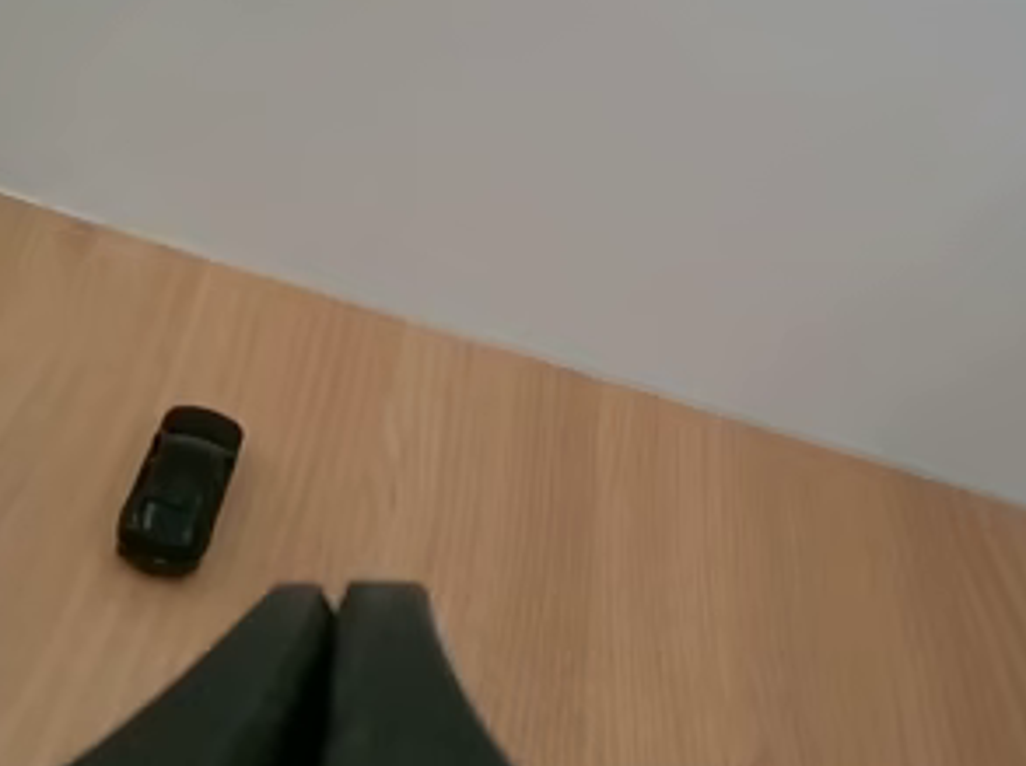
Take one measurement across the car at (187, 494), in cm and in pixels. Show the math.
Physical span: about 2.7 cm
Opposite edges: (139, 478), (222, 506)
Span in the image = sqrt((222 - 139)^2 + (506 - 478)^2) = 88 px
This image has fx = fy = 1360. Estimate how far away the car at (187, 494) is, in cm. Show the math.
Depth = focal length * physical span / span in the image = 1360 * 2.7 / 88 = 41.7 cm
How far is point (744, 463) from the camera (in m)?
0.544
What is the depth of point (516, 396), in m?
0.530
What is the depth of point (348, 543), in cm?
44.7
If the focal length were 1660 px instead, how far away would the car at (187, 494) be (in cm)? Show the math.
Depth = focal length * physical span / span in the image = 1660 * 2.7 / 88 = 50.9 cm
